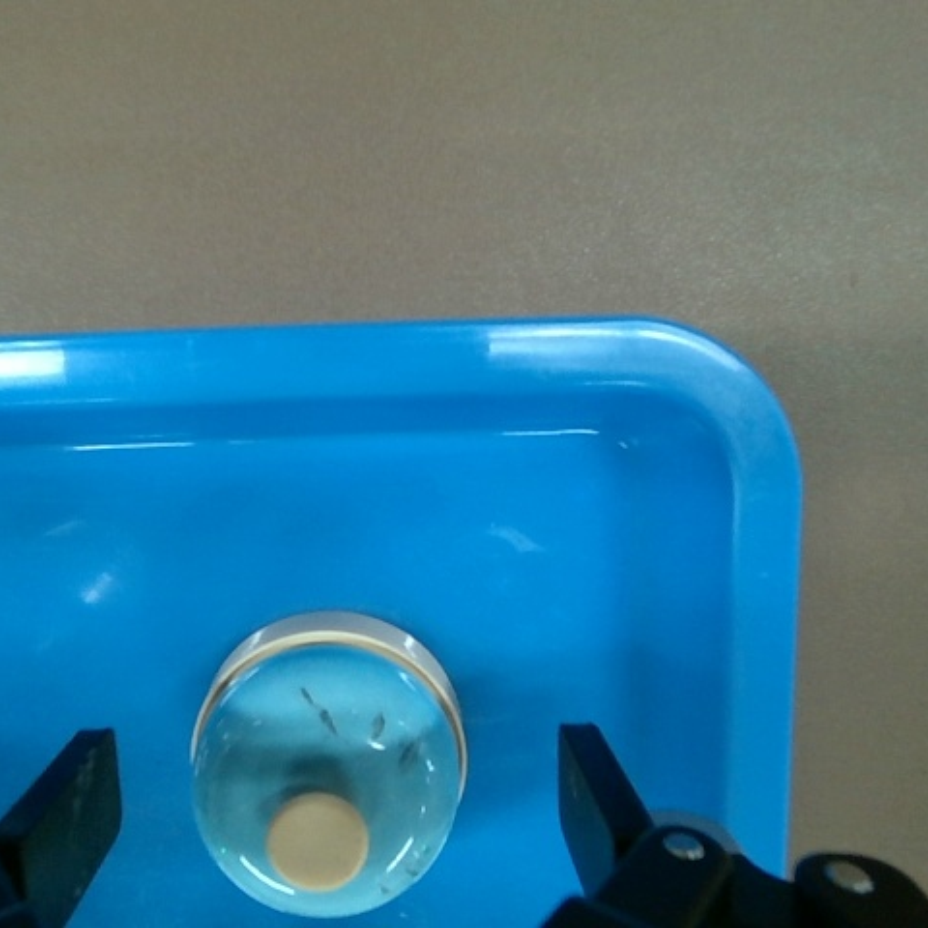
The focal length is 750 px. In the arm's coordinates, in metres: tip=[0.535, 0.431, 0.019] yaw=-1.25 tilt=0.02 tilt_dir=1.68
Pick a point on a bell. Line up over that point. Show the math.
Bell: at (331, 760)
Spot straight below the gripper: (338, 739)
Offset right in the picture ≈ 0.000 m
Offset up in the picture ≈ 0.002 m
Picture right, in the arm's axes = (cos(yaw), sin(yaw)) = (cos(-1.25), sin(-1.25)) = (0.315, -0.949)
Picture up, in the arm's axes = (-sin(yaw), cos(yaw)) = (0.949, 0.315)
Move = offset right × picture right + offset up × picture up = 0.000 × (0.315, -0.949) + 0.002 × (0.949, 0.315) = (0.002, 0.001) m
New position = tip + move = (0.535, 0.431) + (0.002, 0.001) = (0.537, 0.432) m
Distance to move = √(0.002² + 0.001²) = 0.002 m
Lined up before moving (within 0.02 m)? 0.002 < 0.02, so yes
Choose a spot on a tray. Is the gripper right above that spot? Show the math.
Tray: at (343, 368)
Spot straight below the gripper: (338, 739)
Offset right in the picture ≈ 0.003 m
Offset up in the picture ≈ 0.080 m
Picture right, in the arm's axes = (cos(yaw), sin(yaw)) = (cos(-1.25), sin(-1.25)) = (0.315, -0.949)
Picture up, in the arm's axes = (-sin(yaw), cos(yaw)) = (0.949, 0.315)
Move = offset right × picture right + offset up × picture up = 0.003 × (0.315, -0.949) + 0.080 × (0.949, 0.315) = (0.077, 0.022) m
New position = tip + move = (0.535, 0.431) + (0.077, 0.022) = (0.612, 0.453) m
Distance to move = √(0.077² + 0.022²) = 0.080 m
Lined up (within 0.02 m)? 0.080 ≥ 0.02, so no
